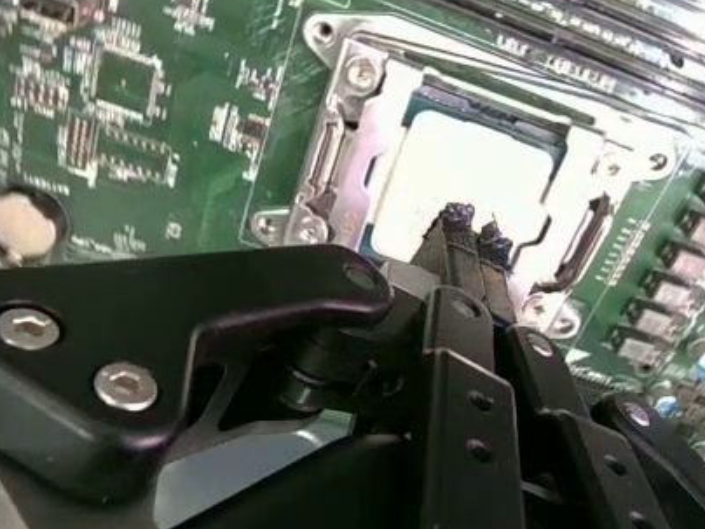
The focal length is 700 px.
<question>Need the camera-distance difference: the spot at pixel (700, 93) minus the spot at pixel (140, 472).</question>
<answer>0.102 metres.</answer>
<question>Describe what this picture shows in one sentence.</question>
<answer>A black robotic gripper reaches over a green circuit board toward a processor held in a metal socket frame.</answer>
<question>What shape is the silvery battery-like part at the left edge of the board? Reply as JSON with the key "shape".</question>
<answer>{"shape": "round"}</answer>
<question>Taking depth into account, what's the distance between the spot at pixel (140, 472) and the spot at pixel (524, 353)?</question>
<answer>0.071 metres.</answer>
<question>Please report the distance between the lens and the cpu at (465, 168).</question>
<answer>0.180 metres.</answer>
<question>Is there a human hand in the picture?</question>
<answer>No, there is no human hand in view.</answer>
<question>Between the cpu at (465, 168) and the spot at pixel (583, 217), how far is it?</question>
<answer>0.036 metres.</answer>
